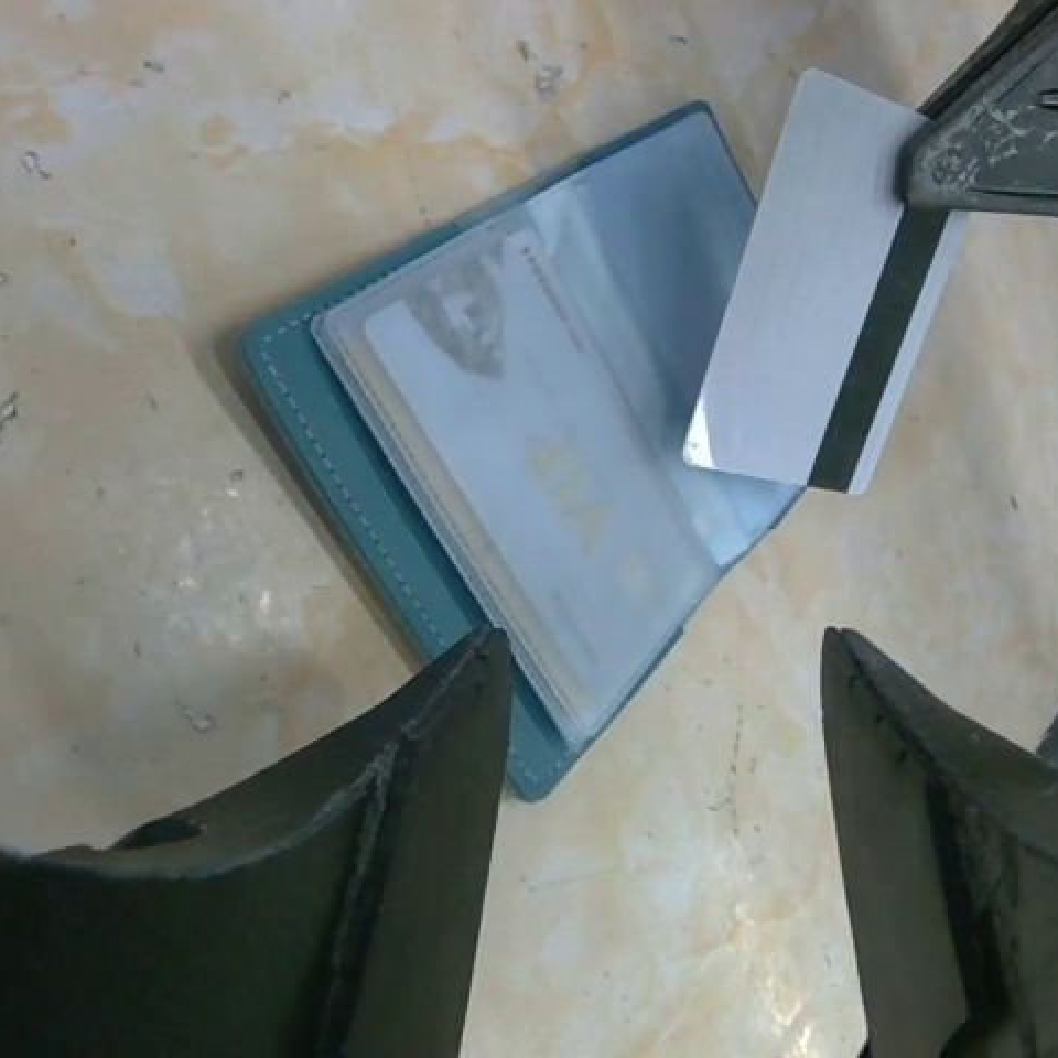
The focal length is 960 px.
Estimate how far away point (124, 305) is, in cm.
14.9
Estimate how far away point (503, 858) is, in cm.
18.8
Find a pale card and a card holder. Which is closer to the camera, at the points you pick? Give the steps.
Pale card: at (805, 298), depth ≈ 20.8 cm
Card holder: at (292, 380), depth ≈ 15.9 cm
Comparison: 15.9 < 20.8
Answer: card holder
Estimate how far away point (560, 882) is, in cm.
19.7
